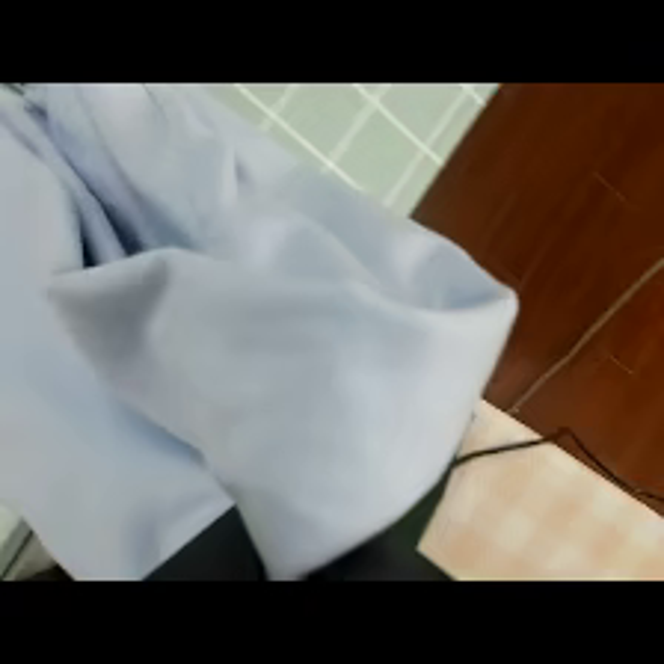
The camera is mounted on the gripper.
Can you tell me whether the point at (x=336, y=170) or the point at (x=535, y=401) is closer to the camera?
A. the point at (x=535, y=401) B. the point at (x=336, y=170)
B. the point at (x=336, y=170)
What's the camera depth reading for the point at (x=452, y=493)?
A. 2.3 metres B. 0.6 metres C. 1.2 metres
B. 0.6 metres
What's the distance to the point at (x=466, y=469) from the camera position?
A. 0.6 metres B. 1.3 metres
A. 0.6 metres
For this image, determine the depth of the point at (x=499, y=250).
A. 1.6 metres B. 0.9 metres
A. 1.6 metres
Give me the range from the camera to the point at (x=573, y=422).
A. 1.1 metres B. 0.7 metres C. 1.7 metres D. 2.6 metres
C. 1.7 metres
